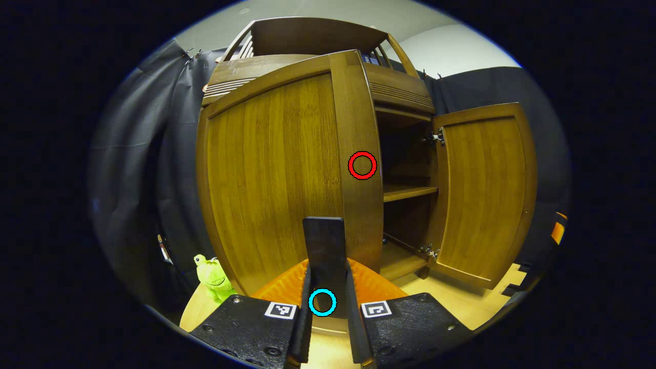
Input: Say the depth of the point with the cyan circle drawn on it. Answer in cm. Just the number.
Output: 11.8
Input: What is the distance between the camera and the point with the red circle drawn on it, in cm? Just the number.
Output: 13.3
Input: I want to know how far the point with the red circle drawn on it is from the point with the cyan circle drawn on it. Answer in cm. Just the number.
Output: 14.8
